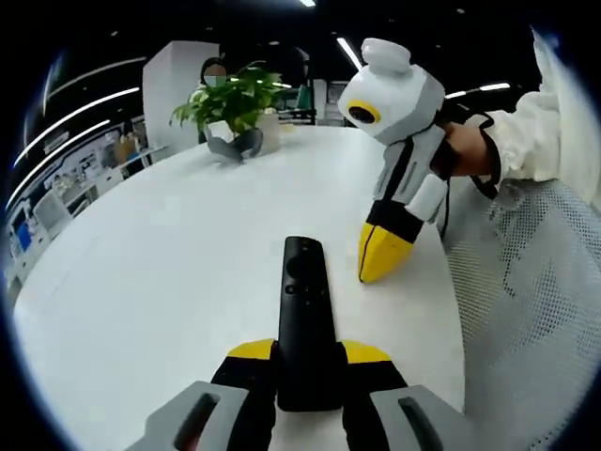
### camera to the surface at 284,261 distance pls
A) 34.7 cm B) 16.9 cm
B)

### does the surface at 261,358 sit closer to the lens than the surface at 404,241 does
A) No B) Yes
B)

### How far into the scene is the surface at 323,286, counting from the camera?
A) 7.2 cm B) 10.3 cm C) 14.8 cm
C)

